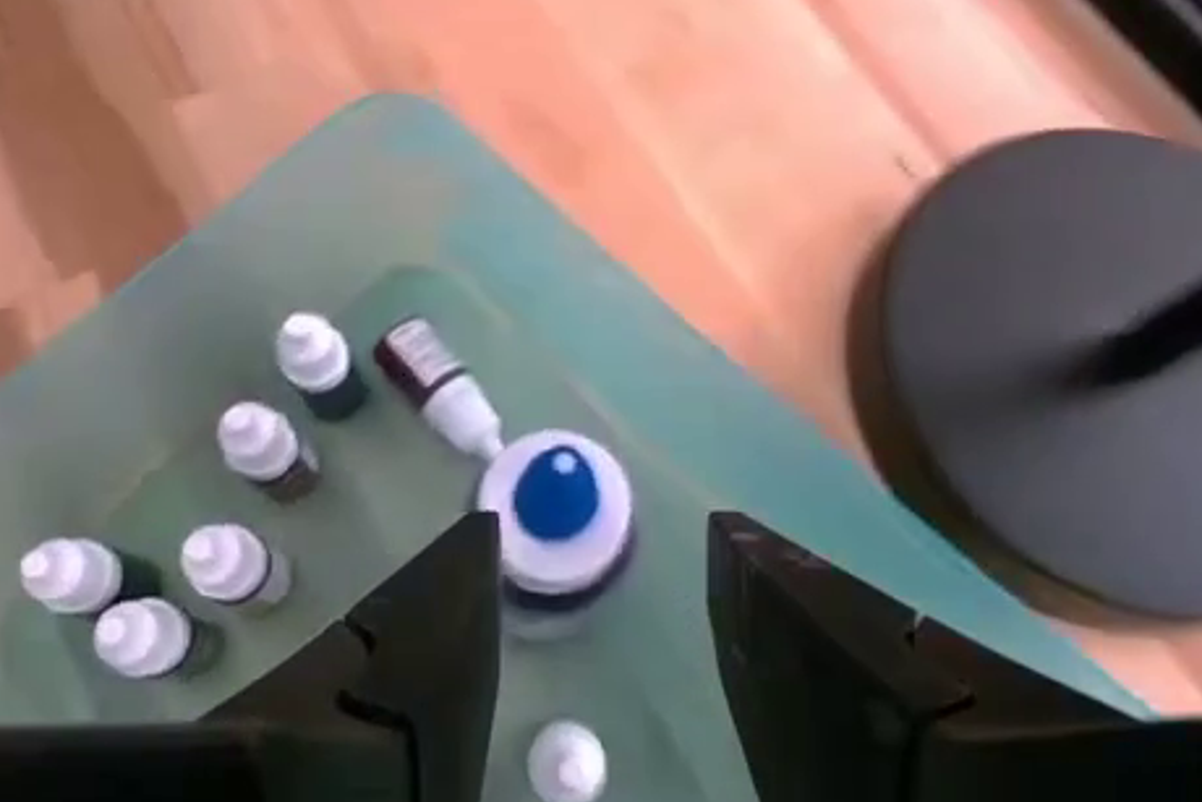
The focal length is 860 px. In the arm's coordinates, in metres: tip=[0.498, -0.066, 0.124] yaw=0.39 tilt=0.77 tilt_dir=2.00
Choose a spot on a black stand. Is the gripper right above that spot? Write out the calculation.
Black stand: pixel (1119, 374)
Going straight down, the gripper lands at: (589, 664)
Gap right in the image ≈ 0.147 m
Gap up in the image ≈ 0.075 m
Image right, in the arm's axes = (cos(yaw), sin(yaw)) = (cos(0.39), sin(0.39)) = (0.925, 0.380)
Image up, in the arm's axes = (-sin(yaw), cos(yaw)) = (-0.380, 0.925)
Move = gap right · image right + gap up · image up = 0.147 · (0.925, 0.380) + 0.075 · (-0.380, 0.925) = (0.107, 0.125) m
Goal = tip + move = (0.498, -0.066) + (0.107, 0.125) = (0.605, 0.059) m
Length of the move = √(0.107² + 0.125²) = 0.165 m
Lined up (within 0.02 m)? 0.165 ≥ 0.02, so no
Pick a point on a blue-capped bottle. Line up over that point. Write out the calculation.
Blue-capped bottle: pixel (552, 508)
Going straight down, the gripper lands at: (589, 664)
Gap right in the image ≈ -0.009 m
Gap up in the image ≈ 0.015 m
Image right, in the arm's axes = (cos(yaw), sin(yaw)) = (cos(0.39), sin(0.39)) = (0.925, 0.380)
Image up, in the arm's axes = (-sin(yaw), cos(yaw)) = (-0.380, 0.925)
Move = gap right · image right + gap up · image up = -0.009 · (0.925, 0.380) + 0.015 · (-0.380, 0.925) = (-0.014, 0.010) m
Goal = tip + move = (0.498, -0.066) + (-0.014, 0.010) = (0.484, -0.056) m
Length of the move = √((-0.014)² + 0.010²) = 0.017 m
Lined up to begin with (within 0.02 m)? 0.017 < 0.02, so yes
